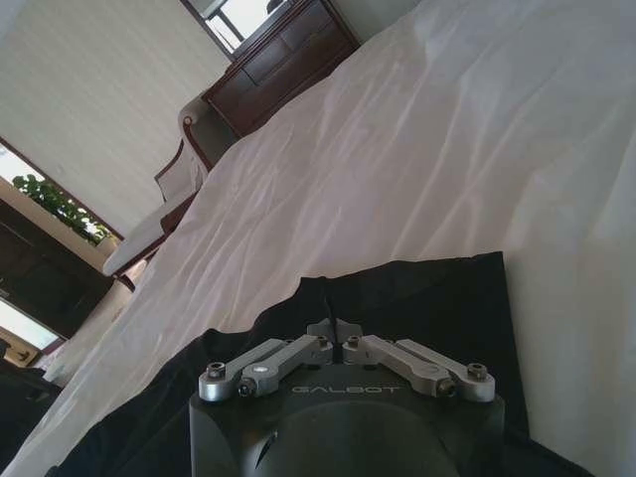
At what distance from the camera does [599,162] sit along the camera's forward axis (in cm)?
29.2

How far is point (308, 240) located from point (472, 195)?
8.86 inches

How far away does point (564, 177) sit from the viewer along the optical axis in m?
0.309

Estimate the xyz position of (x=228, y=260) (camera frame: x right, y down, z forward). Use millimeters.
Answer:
(-145, 32, 662)

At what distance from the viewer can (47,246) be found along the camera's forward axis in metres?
4.522

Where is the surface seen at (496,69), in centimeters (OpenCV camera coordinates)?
(23.7, -22.5, 50.1)

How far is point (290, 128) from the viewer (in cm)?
107.1

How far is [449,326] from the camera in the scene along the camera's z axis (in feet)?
0.905

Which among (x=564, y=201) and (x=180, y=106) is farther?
(x=180, y=106)

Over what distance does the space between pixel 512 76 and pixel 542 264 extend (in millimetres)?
299

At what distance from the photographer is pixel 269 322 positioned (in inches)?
16.27

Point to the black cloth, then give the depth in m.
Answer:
(418, 299), 0.315 m

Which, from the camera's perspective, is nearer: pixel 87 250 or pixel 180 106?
pixel 180 106

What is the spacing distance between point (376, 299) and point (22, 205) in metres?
5.434

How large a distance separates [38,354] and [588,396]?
17.228 feet

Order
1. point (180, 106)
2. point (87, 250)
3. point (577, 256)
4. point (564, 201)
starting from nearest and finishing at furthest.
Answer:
point (577, 256), point (564, 201), point (180, 106), point (87, 250)

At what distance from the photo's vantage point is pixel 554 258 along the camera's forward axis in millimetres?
268

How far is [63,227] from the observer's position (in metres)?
4.774
